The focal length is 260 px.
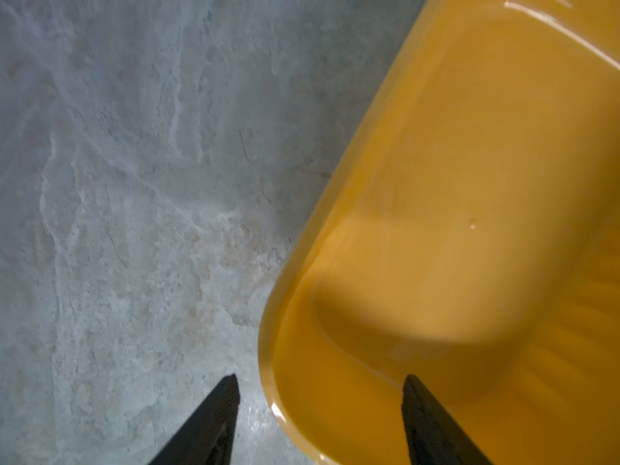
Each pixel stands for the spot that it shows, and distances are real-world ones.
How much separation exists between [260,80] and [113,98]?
94 millimetres

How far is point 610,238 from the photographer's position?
14.2 centimetres

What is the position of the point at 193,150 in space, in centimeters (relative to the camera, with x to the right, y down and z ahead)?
(-7.3, -4.8, 16.6)

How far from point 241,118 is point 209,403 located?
0.142 meters

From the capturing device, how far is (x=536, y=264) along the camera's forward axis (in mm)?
151

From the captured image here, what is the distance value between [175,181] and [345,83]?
11.9 cm

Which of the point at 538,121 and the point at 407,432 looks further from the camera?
the point at 538,121

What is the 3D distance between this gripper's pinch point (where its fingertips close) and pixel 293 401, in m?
0.022

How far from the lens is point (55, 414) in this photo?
0.611 feet

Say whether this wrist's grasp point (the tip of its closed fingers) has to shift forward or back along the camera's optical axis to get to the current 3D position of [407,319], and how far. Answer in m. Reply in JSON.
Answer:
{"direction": "forward", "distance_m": 0.066}

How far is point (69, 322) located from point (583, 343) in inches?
12.28

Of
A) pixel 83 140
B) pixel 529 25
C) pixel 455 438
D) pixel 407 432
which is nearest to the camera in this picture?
pixel 455 438

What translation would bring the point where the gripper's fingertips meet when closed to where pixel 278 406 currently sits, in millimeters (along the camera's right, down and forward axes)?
(-16, 12, 8)

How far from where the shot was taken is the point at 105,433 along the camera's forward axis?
0.184 metres

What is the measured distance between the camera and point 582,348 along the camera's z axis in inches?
5.15

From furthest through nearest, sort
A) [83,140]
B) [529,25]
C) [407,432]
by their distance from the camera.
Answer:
[83,140] > [529,25] > [407,432]

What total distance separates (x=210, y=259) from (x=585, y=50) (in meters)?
0.247

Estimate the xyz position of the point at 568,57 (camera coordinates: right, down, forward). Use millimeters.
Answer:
(146, -92, 142)

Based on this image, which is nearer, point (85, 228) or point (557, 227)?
point (557, 227)

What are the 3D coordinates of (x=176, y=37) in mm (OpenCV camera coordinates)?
(-81, -111, 164)

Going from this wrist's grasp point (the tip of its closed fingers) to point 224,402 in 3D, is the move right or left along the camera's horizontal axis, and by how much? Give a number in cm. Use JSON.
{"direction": "left", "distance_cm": 3.0}

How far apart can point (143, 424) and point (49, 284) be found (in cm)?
10.9

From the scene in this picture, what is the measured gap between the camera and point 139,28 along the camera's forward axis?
0.545 ft

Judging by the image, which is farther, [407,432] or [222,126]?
[222,126]

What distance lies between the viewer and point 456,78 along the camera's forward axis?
150mm

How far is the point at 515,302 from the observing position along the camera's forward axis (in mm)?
153

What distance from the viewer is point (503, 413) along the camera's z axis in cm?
14.6
